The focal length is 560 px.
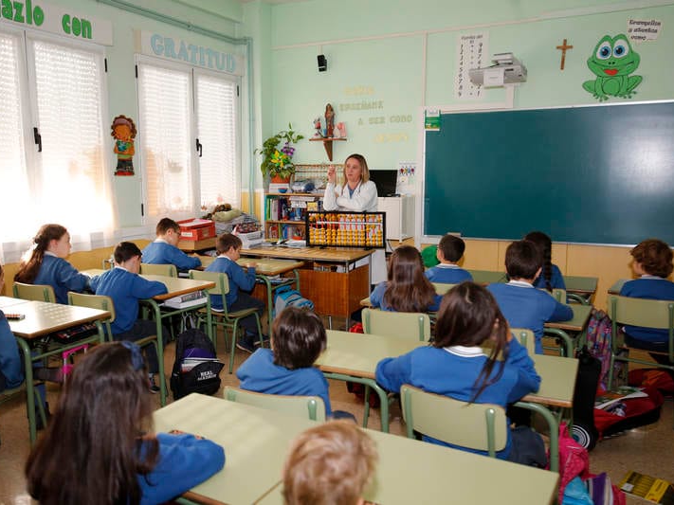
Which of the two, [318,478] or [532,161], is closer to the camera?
[318,478]

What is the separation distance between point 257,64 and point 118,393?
21.3 ft

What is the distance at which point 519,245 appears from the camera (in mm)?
3025

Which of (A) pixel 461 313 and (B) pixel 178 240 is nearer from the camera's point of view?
(A) pixel 461 313

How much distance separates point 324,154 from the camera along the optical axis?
7108mm

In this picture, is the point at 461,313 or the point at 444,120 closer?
the point at 461,313

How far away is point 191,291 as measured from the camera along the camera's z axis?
3.87m

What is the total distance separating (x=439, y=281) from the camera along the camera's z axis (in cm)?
398

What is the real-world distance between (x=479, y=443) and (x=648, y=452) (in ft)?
6.15

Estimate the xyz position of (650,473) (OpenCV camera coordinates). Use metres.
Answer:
(1.60, 1.12, 2.89)

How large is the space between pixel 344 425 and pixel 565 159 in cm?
534

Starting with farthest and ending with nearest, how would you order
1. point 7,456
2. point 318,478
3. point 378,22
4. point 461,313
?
1. point 378,22
2. point 7,456
3. point 461,313
4. point 318,478

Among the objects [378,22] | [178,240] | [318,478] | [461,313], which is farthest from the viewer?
[378,22]

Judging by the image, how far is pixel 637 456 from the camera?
3.08 meters

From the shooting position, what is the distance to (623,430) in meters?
3.26

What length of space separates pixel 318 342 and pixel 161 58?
197 inches

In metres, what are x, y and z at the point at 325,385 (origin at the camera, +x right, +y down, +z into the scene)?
(-0.04, 0.49, 2.05)

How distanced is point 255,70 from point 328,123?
1.24m

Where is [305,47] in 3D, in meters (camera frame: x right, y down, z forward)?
(-0.40, -2.58, 7.07)

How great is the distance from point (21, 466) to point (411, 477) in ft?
7.80

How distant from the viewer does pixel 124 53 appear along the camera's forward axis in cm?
561

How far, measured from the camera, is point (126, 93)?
18.6 ft

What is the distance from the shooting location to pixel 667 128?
5.37m
